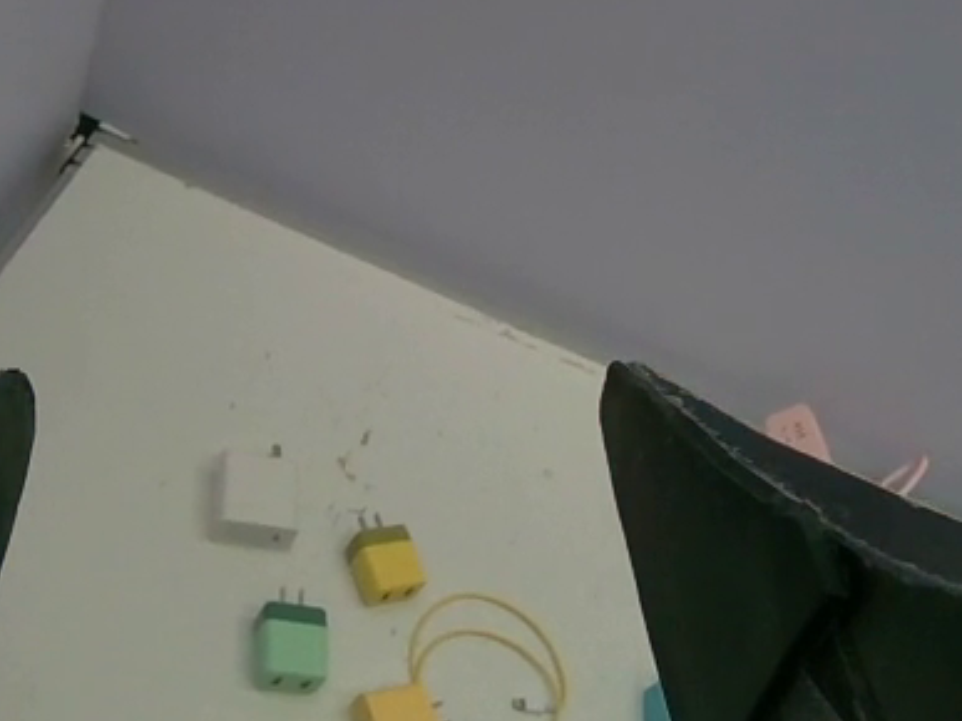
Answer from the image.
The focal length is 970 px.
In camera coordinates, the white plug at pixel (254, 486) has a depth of 66cm.
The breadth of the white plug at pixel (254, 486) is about 5cm.
